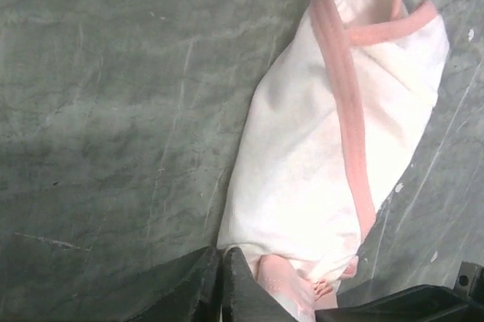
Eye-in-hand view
How far ahead, along the approach direction, is the garment at (345, 99) from the gripper fingers? No need to be exact.
approx. 0.04 m
Is the closest approach of the TCP's axis to the garment at (345, 99) within 0.027 m? (yes/no)
no
